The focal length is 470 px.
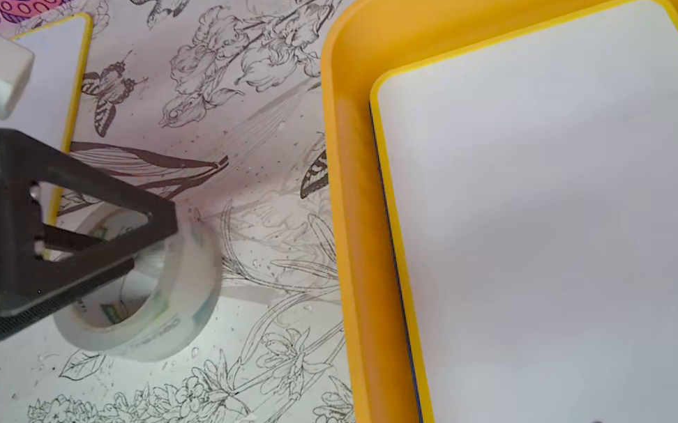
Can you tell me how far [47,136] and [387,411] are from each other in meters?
0.428

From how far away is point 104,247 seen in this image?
21.4 centimetres

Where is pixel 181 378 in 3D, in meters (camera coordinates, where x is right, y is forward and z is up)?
(-0.107, 0.336, -0.107)

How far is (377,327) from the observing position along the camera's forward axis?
25.0cm

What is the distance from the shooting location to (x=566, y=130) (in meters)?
0.308

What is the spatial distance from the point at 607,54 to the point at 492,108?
87 millimetres

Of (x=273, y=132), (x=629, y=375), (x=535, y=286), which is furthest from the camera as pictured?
(x=273, y=132)

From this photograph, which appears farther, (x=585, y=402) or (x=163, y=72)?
(x=163, y=72)

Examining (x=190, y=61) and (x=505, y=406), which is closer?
(x=505, y=406)

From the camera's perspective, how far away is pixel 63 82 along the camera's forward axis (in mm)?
507

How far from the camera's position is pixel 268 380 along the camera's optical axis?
1.031ft

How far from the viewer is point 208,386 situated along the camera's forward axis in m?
0.327

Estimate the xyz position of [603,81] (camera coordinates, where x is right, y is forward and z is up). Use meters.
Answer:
(0.184, 0.311, 0.084)

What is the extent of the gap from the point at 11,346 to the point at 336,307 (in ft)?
0.893

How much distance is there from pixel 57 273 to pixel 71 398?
210 mm

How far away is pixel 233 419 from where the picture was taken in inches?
12.31

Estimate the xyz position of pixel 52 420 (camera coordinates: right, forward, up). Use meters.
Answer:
(-0.204, 0.357, -0.140)

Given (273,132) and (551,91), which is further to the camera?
(273,132)

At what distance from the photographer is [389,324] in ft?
0.868

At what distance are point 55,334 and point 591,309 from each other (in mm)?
387

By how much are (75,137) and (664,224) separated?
19.44 inches

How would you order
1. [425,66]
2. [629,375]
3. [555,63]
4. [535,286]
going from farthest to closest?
[425,66] > [555,63] > [535,286] > [629,375]

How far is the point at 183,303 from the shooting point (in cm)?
32.1
